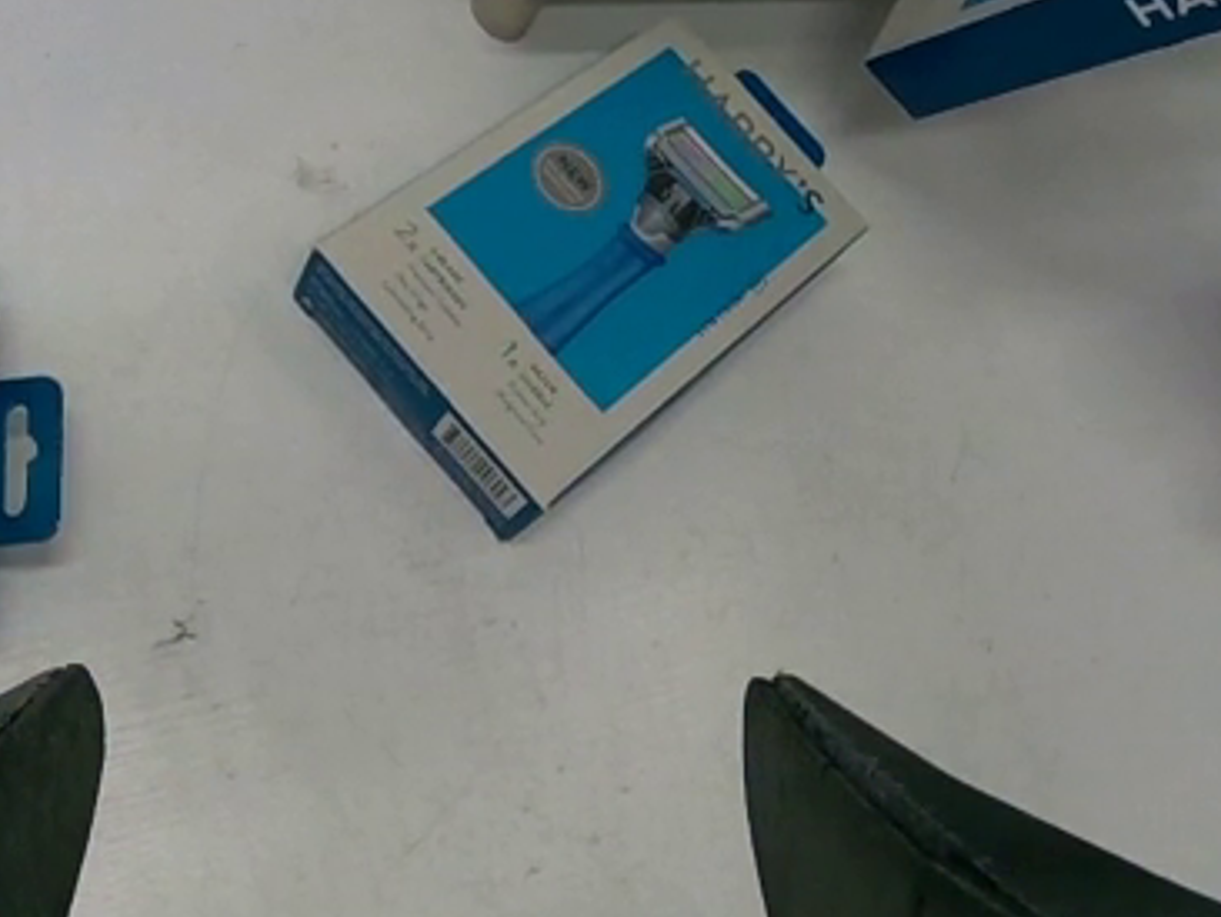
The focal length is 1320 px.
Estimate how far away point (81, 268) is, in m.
0.423
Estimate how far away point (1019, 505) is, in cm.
52.7
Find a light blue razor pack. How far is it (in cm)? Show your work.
Pixel: (562, 278)
Opposite edges: (484, 137), (693, 380)
Size in pixels = sqrt((693 - 484)**2 + (380 - 137)**2) = 321 px
True size ~ 11.0 cm
Depth = focal length * true size / size in pixels = 1320 * 11.0 / 321 = 45.2 cm
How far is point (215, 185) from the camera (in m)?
0.448
